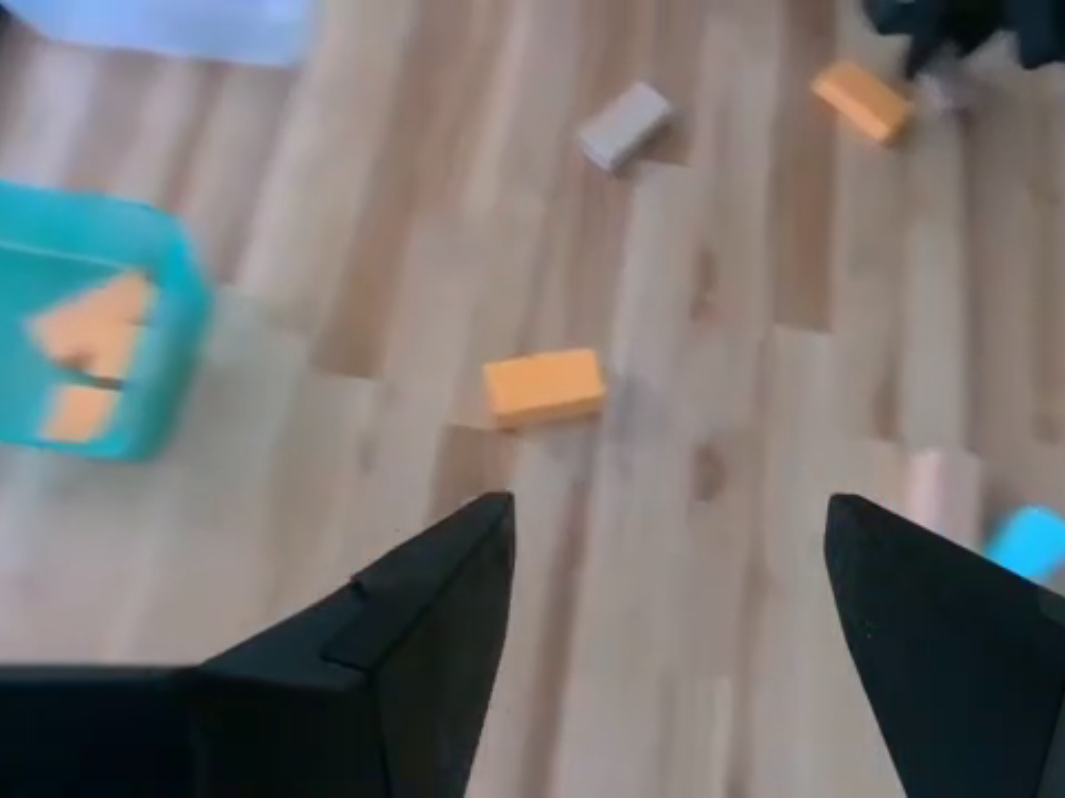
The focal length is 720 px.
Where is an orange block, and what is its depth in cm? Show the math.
Position in the image: (546, 389)
Edge pixels: (486, 398), (604, 376)
Size in the image = sqrt((604 - 486)^2 + (398 - 376)^2) = 120 px
True size ≈ 6.4 cm
Distance from the camera = focal length * true size / size in the image = 720 * 6.4 / 120 = 38.4 cm
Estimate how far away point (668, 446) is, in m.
0.415
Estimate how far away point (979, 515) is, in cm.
42.1
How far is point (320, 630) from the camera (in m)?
0.064
